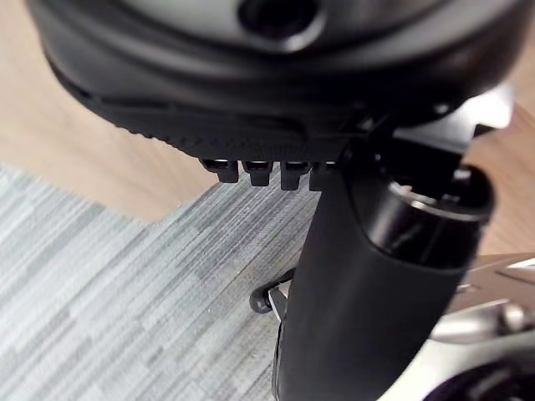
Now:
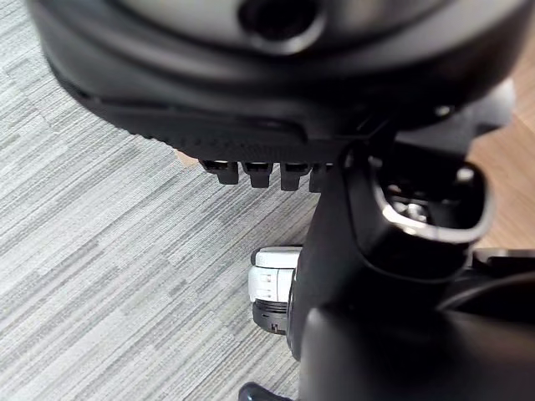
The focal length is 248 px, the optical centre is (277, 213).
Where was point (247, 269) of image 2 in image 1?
[229, 329]
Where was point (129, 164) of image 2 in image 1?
[97, 219]
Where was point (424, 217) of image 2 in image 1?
moved
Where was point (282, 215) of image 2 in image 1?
[266, 262]
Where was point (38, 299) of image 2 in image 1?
[17, 377]
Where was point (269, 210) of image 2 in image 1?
[251, 257]
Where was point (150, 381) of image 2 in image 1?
out of view
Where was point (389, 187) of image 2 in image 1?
moved
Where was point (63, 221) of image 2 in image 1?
[33, 291]
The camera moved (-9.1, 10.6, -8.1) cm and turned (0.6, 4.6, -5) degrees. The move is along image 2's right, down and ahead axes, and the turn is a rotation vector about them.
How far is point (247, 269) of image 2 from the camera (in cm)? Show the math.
Same point in image 1: (229, 329)
Lens distortion: small
Corrected for the turn = (229, 329) rotated by (-0.6, -4.6, 5) degrees = (197, 329)
Shift in y = 329 − 269 = 60 px
Pixels from centre = 329 − 213 = 116 px
Depth = (focal length × move down − pixels from centre × move ahead) ÷ shift = (248 × 10.6 − 116 × (-8.1)) ÷ 60 = (2628.8 − (-939.6)) ÷ 60 = 3568.4 ÷ 60 = 59.5 cm
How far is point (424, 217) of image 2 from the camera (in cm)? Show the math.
Same point in image 1: it moved, so can't triangulate
Depth by eye ≈ 4.7 cm
